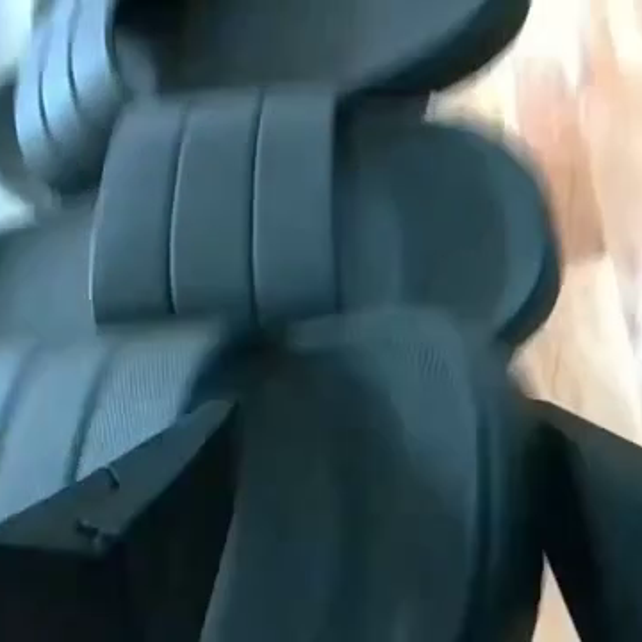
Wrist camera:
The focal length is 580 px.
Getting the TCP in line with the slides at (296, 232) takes 0.021 metres left and 0.026 metres up.
